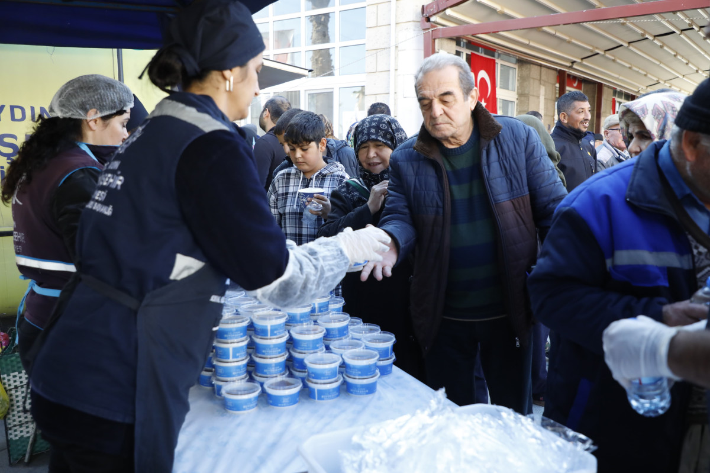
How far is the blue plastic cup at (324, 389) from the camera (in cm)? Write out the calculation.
Edge pixels: (305, 381), (342, 377)
Actual span ≈ 13.5 cm
Apparent span = sqrt((342 - 305)^2 + (381 - 377)^2) = 37 px
Focal length ≈ 510 px
Distance from the camera = focal length * actual span / apparent span = 510 * 13.5 / 37 = 186.1 cm
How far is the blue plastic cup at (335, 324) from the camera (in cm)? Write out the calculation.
Edge pixels: (317, 320), (349, 320)
Actual span ≈ 13.8 cm
Apparent span = 349 - 317 = 32 px
Distance from the camera = focal length * actual span / apparent span = 510 * 13.8 / 32 = 219.9 cm
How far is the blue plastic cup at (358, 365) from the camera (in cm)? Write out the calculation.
Edge pixels: (342, 357), (379, 357)
Actual span ≈ 13.3 cm
Apparent span = 379 - 342 = 37 px
Distance from the camera = focal length * actual span / apparent span = 510 * 13.3 / 37 = 183.3 cm
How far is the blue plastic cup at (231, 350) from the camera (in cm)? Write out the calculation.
Edge pixels: (213, 344), (248, 341)
Actual span ≈ 12.8 cm
Apparent span = sqrt((248 - 213)^2 + (344 - 341)^2) = 35 px
Distance from the camera = focal length * actual span / apparent span = 510 * 12.8 / 35 = 186.5 cm
